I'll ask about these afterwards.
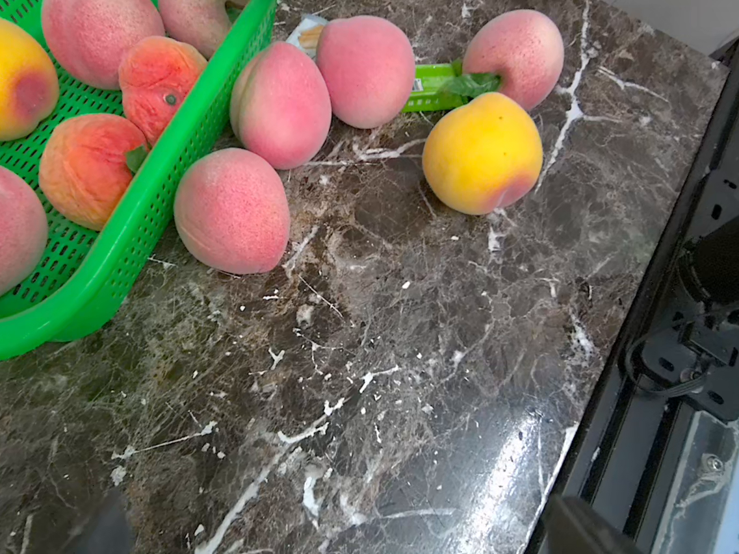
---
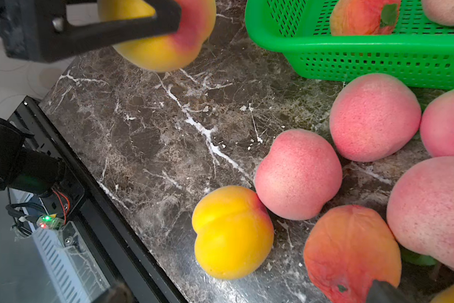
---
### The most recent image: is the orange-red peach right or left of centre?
Right.

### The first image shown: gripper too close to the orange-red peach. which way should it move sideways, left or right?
Right.

